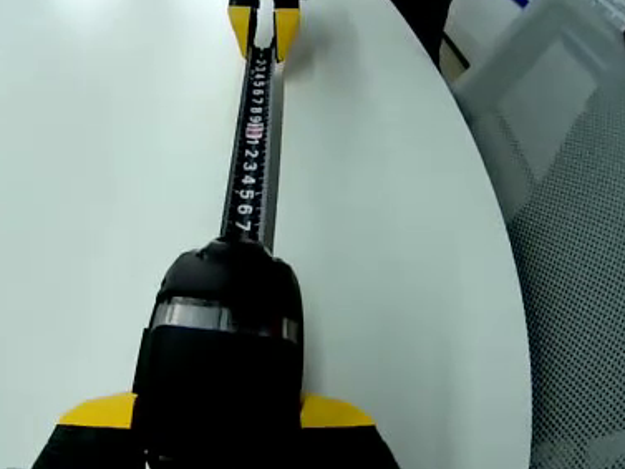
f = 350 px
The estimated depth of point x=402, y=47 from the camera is 39.2 centimeters.
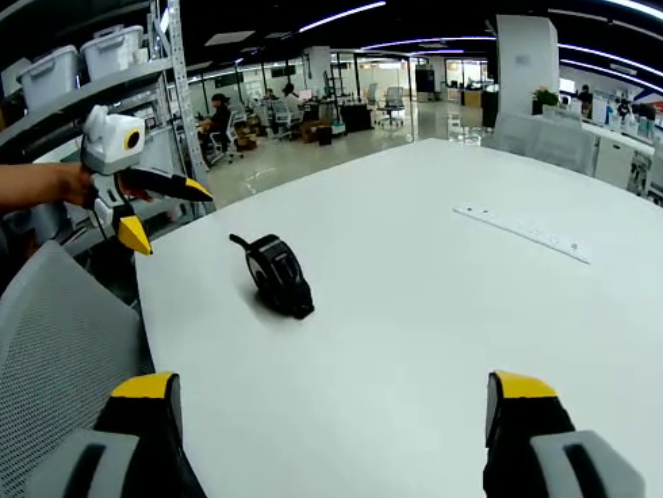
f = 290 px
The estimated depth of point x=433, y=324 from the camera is 31.3 centimeters.
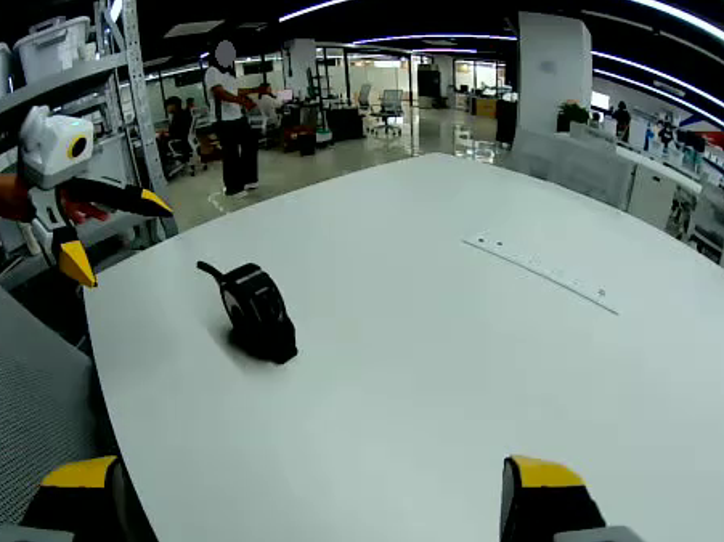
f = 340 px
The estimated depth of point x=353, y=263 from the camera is 51.5 centimeters.
